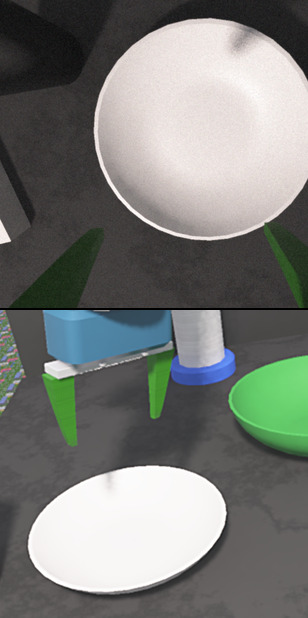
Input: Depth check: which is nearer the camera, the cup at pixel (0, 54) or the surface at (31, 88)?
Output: the cup at pixel (0, 54)
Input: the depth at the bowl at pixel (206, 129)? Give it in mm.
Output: 216 millimetres
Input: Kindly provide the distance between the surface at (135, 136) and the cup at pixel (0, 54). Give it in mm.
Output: 113 millimetres
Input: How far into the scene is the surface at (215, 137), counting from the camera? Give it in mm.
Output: 216 millimetres
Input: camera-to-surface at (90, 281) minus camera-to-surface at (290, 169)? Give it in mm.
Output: 100 millimetres
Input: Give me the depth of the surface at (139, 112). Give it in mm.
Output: 222 millimetres
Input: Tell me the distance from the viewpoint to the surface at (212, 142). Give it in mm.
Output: 218 millimetres
